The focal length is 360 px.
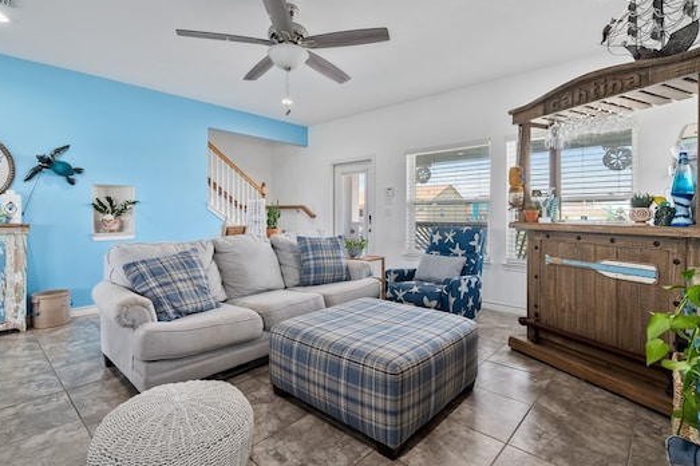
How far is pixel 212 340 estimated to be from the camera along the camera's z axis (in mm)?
2367

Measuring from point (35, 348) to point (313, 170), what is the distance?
451 cm

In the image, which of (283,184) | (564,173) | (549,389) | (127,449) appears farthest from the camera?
(283,184)

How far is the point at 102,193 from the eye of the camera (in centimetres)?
449

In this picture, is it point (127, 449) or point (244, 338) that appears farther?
point (244, 338)

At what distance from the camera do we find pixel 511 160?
4.10m

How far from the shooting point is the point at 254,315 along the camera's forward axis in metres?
2.62

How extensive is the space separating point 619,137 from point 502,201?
127cm

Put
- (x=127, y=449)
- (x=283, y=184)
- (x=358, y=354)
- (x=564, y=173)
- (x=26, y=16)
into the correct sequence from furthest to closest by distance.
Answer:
(x=283, y=184)
(x=564, y=173)
(x=26, y=16)
(x=358, y=354)
(x=127, y=449)

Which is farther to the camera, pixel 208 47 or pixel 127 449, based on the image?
pixel 208 47

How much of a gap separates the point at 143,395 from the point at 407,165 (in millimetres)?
4246

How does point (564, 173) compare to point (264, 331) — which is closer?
point (264, 331)

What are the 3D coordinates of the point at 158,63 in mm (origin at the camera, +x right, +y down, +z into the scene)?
(-2032, -1809, 3742)

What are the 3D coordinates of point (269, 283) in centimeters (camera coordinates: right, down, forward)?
(-73, 45, 328)

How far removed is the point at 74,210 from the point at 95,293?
211cm

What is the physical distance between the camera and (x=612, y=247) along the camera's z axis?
2339 mm

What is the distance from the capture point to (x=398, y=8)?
105 inches

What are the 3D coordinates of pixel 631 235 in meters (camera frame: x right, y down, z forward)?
(1.78, 0.01, 2.22)

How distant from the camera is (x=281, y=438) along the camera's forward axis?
189 cm

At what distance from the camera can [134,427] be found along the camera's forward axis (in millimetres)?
1420

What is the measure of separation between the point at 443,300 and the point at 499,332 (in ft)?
2.05

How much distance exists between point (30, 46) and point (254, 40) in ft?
8.76

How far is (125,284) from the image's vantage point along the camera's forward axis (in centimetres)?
264
